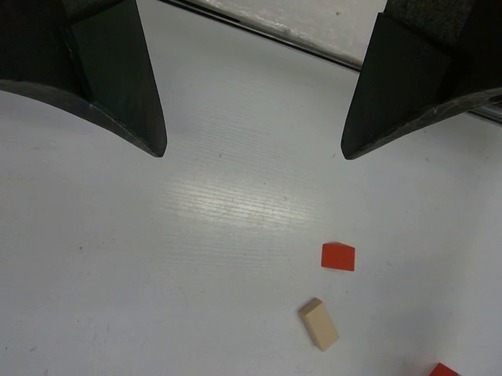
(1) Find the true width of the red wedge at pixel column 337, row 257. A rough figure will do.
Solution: 4 cm
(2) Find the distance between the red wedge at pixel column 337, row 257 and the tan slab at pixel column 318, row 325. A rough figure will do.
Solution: 8 cm
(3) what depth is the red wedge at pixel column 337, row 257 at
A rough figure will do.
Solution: 37 cm
